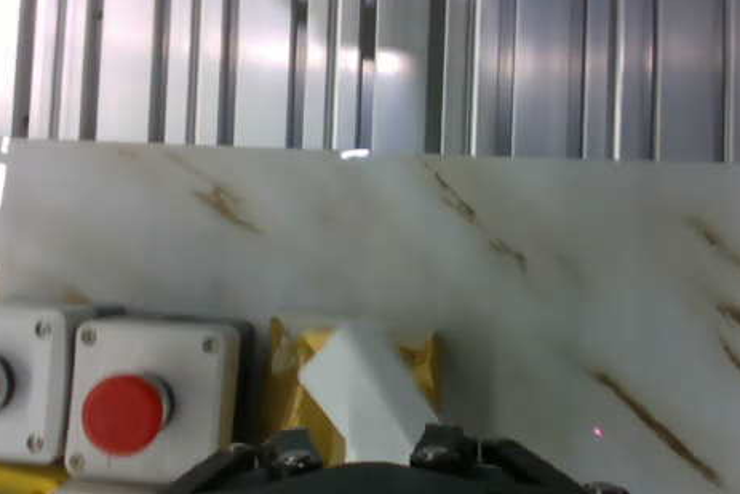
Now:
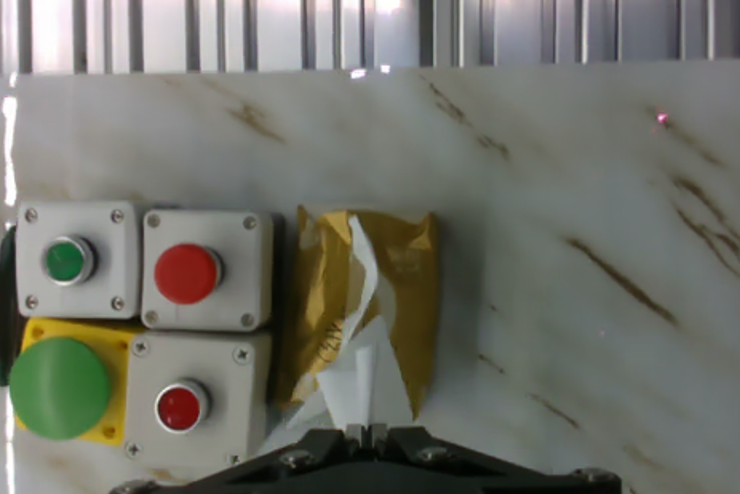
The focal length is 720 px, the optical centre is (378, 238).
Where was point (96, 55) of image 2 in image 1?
[40, 115]
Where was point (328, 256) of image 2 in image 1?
hidden
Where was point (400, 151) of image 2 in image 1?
[398, 253]
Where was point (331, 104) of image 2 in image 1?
[318, 193]
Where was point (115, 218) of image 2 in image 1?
[40, 331]
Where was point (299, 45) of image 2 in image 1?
[284, 116]
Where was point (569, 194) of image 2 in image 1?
[596, 316]
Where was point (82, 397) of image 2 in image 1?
out of view
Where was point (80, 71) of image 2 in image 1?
[20, 134]
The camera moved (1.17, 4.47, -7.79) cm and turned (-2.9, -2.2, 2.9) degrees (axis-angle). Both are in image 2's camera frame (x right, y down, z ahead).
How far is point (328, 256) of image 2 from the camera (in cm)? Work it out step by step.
Match in image 1: hidden, so can't triangulate
Depth: about 44.7 cm
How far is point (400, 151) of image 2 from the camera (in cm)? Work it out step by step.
Match in image 1: (398, 253)
Lens distortion: small
With the camera's turn undone = (398, 253) rotated by (2.9, 2.2, -2.9) degrees = (426, 215)
Disparity in y = 215 - 151 = 64 px
Pixels from centre = 215 - 238 = -23 px
Depth = (focal length * move down - pixels from centre * move ahead) / disparity = (720 * 4.47 - (-23) * (-7.79)) / 64 = (3218.4 - 179.17) / 64 = 3039.23 / 64 = 47.5 cm
